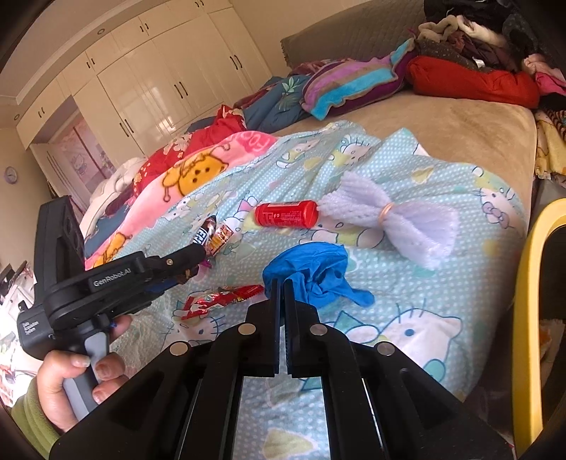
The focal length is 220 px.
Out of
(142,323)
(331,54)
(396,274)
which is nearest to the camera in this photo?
(396,274)

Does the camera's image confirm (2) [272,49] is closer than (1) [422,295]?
No

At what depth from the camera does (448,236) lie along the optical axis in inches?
4.94

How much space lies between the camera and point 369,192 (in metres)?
0.203

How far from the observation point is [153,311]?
0.270 meters

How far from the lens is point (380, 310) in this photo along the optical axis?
0.144m

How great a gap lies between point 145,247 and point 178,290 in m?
0.249

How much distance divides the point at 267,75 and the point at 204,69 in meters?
0.861

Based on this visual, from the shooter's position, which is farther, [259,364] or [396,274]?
[396,274]

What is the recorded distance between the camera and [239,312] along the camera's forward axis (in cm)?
20.7

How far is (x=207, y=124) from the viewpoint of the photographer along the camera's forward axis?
4.541ft

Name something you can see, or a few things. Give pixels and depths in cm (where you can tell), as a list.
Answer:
- red foil wrapper (219, 301): 20.8 cm
- white foam net (399, 216)
- yellow-rimmed bin (527, 318)
- blanket (442, 318): 11.7 cm
- crumpled blue glove (311, 270): 13.0 cm
- bar (203, 237): 19.4 cm

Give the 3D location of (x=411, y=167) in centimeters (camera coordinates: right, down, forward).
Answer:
(16.7, -8.3, 23.3)

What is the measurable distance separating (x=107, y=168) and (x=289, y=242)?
12.176ft

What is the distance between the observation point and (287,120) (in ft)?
2.527

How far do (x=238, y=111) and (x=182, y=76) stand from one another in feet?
6.836

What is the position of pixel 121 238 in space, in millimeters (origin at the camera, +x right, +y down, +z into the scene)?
(-498, 19, 540)

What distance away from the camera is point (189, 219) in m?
0.449
